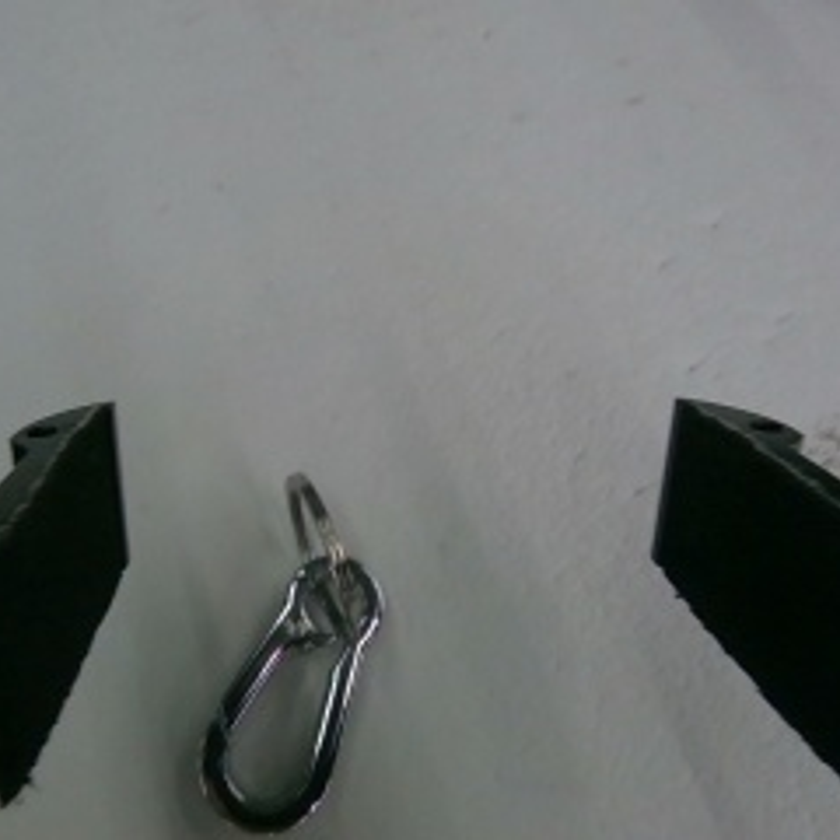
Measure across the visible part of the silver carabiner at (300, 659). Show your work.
Real size ~ 1.9 cm
Opposite edges: (256, 645), (356, 677)
Size in pixels = sqrt((356 - 256)**2 + (677 - 645)**2) = 105 px
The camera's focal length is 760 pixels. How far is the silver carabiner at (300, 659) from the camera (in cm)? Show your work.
Distance = focal length * real size / size in pixels = 760 * 1.9 / 105 = 13.8 cm
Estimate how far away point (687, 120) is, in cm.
20.1
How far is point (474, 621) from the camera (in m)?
0.144
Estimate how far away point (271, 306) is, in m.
0.174
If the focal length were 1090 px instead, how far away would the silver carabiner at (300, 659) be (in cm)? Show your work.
Distance = focal length * real size / size in pixels = 1090 * 1.9 / 105 = 19.7 cm
